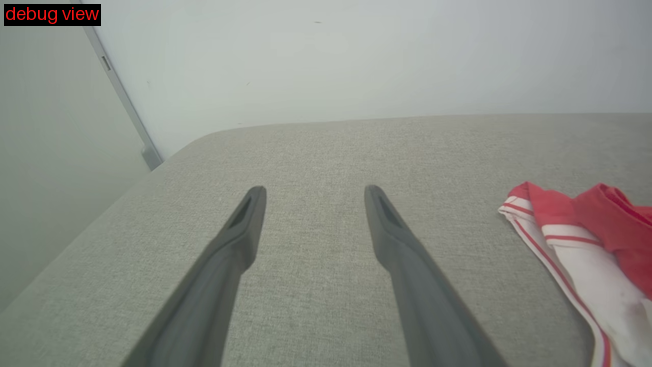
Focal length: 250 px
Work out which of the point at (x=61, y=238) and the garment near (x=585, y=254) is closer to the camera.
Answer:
the garment near (x=585, y=254)
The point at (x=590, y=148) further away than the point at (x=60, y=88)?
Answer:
no
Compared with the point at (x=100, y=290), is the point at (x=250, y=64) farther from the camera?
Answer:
yes
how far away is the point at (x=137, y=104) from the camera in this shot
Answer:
0.766 meters
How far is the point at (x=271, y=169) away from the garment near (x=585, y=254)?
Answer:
0.323 meters
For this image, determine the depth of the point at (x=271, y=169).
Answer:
0.348 meters
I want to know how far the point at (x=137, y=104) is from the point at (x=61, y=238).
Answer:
0.428 meters
